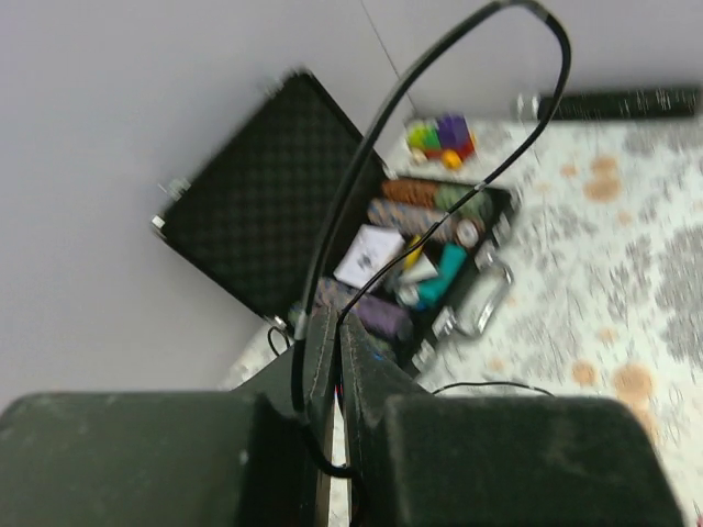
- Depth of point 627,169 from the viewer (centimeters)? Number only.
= 50.5
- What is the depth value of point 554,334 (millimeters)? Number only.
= 435
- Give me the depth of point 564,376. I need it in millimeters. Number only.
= 407
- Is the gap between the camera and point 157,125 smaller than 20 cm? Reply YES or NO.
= NO.
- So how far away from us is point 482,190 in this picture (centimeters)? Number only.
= 53.9
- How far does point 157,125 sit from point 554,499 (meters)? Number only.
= 0.572
